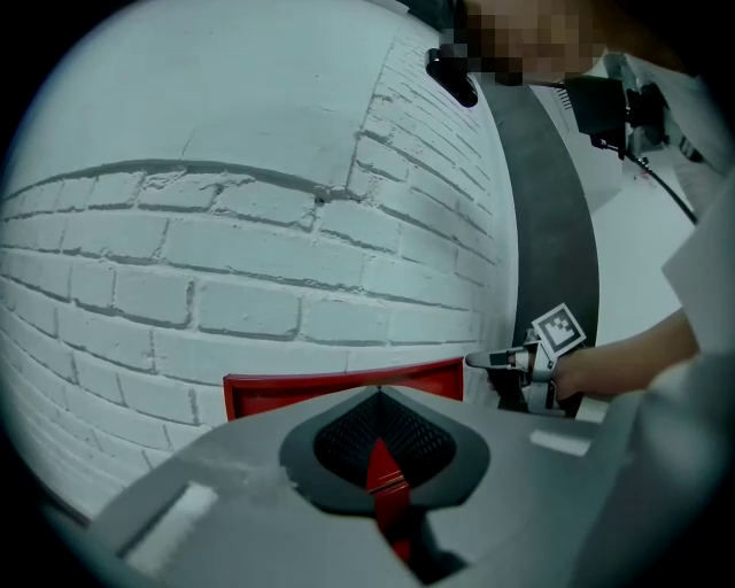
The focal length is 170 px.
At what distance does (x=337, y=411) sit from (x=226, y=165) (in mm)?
263

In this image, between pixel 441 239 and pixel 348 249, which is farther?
pixel 441 239

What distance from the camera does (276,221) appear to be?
171mm

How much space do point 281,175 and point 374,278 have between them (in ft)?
0.57

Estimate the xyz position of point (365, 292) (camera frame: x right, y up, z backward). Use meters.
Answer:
(-0.005, 0.003, -0.220)

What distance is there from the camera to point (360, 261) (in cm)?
21.6

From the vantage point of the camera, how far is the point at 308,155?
180mm

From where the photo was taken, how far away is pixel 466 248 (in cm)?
31.3

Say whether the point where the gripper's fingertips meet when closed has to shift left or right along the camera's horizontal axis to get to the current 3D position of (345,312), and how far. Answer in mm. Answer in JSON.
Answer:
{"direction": "left", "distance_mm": 38}

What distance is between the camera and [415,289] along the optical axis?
25.5 centimetres

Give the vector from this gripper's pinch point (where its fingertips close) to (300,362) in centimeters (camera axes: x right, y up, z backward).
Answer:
(-8.8, -2.5, -7.6)

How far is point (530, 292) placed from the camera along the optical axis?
1.089 ft

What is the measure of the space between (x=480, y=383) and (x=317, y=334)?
402 mm

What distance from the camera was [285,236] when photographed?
177 millimetres

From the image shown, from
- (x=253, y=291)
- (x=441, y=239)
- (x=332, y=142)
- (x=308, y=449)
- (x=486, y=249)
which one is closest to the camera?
(x=308, y=449)

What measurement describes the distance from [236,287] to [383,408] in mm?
178

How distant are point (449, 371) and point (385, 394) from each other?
25.0 centimetres

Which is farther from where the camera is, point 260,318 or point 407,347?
point 407,347

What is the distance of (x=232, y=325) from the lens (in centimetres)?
15.4

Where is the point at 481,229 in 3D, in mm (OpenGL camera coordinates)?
(254, 148, -340)

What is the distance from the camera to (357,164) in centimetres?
21.1

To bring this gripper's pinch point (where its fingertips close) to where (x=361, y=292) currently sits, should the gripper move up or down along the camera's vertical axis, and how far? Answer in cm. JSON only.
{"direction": "up", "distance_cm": 5.6}

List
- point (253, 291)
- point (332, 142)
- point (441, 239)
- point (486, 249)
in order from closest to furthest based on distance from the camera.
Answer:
point (253, 291) → point (332, 142) → point (441, 239) → point (486, 249)

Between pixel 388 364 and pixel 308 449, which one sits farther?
pixel 388 364

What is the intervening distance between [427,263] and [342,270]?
0.457 ft

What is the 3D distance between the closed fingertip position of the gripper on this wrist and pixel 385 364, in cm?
13.4

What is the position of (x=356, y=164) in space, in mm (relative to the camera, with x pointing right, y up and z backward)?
(-18, 182, -210)
